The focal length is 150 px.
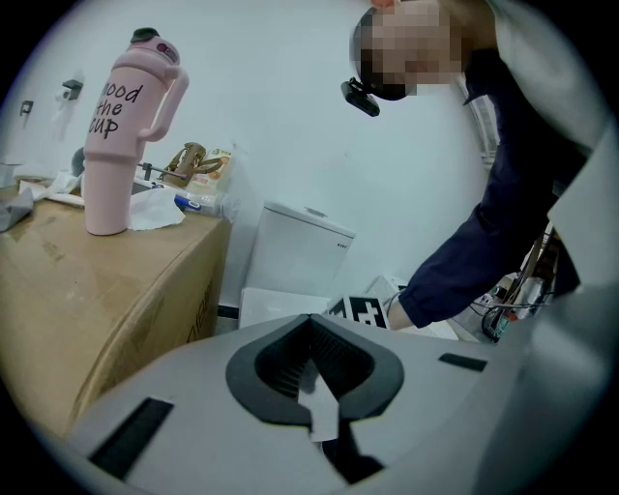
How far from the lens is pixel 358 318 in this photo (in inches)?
6.53

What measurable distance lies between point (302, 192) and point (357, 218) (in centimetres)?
33.1

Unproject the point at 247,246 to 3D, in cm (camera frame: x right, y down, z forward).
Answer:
(-28.5, -0.5, 63.3)

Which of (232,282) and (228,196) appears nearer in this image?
(228,196)

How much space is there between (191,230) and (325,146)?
24.82 inches

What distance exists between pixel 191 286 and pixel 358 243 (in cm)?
79.1

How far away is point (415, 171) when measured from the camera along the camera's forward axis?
780mm

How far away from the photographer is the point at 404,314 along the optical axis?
0.675 ft

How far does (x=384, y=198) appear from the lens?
0.775 metres

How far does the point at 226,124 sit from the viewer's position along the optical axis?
0.429 meters

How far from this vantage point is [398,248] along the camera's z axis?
3.136ft

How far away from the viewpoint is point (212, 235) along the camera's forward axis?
253 millimetres

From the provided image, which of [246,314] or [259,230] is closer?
[246,314]

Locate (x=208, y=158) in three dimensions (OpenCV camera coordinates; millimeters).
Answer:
(-316, -278, 359)

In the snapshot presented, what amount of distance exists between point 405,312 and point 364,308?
0.315 feet

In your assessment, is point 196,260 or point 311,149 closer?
point 196,260

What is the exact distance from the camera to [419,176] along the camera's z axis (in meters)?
0.804

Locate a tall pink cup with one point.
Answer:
(124, 135)
